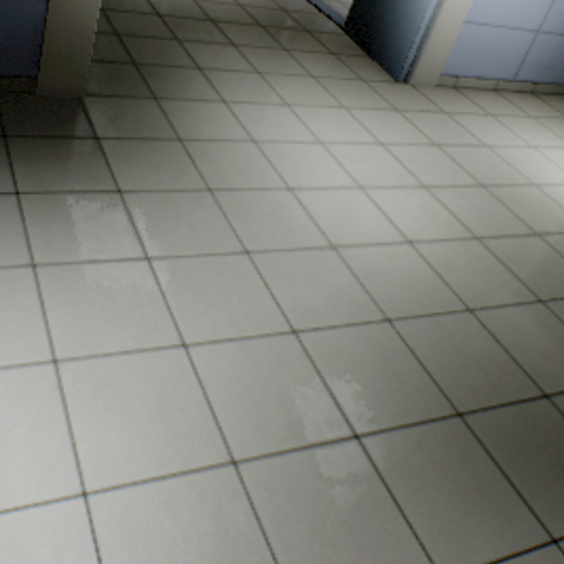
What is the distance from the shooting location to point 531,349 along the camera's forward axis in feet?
11.2

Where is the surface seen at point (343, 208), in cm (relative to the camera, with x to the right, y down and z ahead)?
(33, -44, 385)

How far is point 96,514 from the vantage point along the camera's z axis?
2.13 meters

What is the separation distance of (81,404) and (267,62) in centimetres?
359

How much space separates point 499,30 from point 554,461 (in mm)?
4134

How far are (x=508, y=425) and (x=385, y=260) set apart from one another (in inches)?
38.0

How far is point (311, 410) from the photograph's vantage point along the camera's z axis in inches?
106

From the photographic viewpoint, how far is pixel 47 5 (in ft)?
11.2

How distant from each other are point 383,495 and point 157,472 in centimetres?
77

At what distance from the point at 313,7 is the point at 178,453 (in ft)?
18.4

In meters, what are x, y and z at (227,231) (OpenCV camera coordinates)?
(-0.28, -0.27, 3.35)

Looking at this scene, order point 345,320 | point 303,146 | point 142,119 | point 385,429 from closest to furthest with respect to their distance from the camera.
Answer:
point 385,429, point 345,320, point 142,119, point 303,146

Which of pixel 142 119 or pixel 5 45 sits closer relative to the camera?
pixel 5 45

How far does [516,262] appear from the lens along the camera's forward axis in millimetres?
3973

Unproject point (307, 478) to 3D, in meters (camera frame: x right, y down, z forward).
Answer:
(0.07, 0.62, 2.47)

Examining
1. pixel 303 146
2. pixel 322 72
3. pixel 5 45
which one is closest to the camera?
pixel 5 45

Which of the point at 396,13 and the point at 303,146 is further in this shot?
the point at 396,13

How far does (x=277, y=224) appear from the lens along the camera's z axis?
3.52 meters

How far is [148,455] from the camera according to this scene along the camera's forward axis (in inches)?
91.6

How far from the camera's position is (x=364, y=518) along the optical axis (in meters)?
2.44

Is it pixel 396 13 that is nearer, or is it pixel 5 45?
pixel 5 45

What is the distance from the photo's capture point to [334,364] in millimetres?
2912

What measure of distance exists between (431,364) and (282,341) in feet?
2.20
